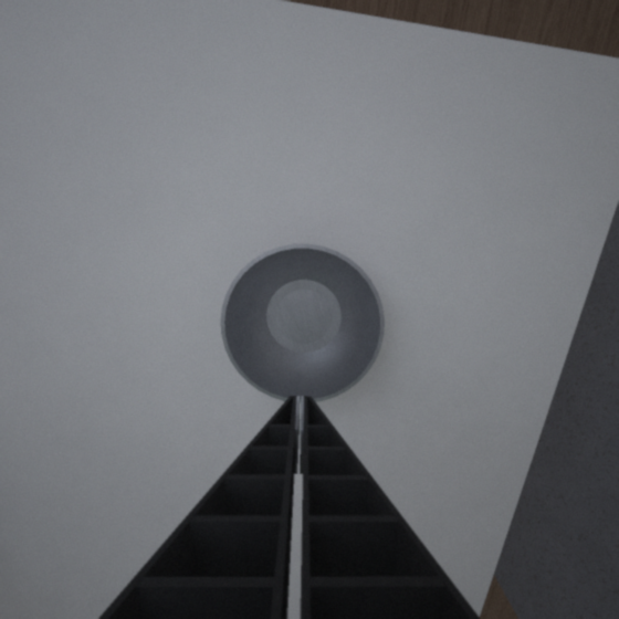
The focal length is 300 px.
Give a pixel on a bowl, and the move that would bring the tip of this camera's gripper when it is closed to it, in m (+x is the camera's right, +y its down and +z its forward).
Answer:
(302, 323), offset (-0.002, -0.035, 0.123)

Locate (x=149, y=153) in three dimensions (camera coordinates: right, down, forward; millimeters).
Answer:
(-126, -123, 235)

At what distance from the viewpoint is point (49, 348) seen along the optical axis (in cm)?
26.7

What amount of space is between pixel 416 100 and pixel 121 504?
44.9 centimetres

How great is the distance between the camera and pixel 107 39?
221mm

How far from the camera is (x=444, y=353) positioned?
263 millimetres

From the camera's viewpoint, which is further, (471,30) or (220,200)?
(471,30)

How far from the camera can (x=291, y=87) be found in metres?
0.23

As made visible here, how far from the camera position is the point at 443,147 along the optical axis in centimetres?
23.2

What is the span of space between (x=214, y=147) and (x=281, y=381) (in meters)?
0.19

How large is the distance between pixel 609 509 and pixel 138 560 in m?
0.66

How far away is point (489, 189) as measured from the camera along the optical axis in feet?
0.78

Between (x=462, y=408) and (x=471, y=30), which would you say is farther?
(x=471, y=30)

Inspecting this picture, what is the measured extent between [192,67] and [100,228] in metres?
0.14

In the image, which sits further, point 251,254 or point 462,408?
point 462,408

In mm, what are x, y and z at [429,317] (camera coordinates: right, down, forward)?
(103, 7, 257)

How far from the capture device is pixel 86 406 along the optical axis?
0.909 ft

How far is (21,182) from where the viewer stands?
9.48 inches
